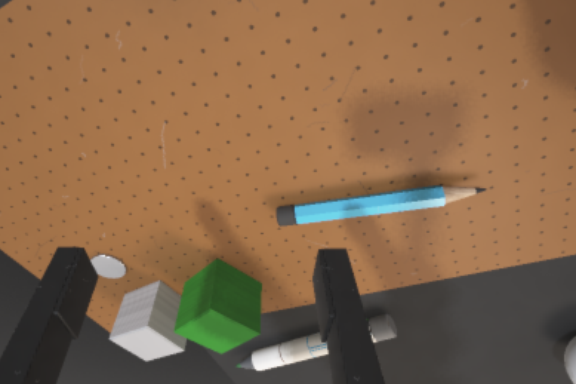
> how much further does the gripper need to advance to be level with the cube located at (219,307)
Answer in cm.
3.5 cm
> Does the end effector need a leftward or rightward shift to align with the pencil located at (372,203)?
right
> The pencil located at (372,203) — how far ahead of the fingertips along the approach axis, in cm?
5.8 cm
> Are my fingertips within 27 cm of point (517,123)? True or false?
true
